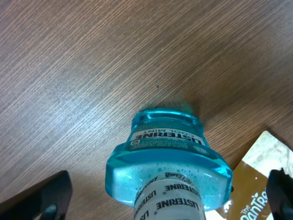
How far to go forward till I'm level with the Listerine bottle at (168, 163) (cm)? Number only.
=> 1.2
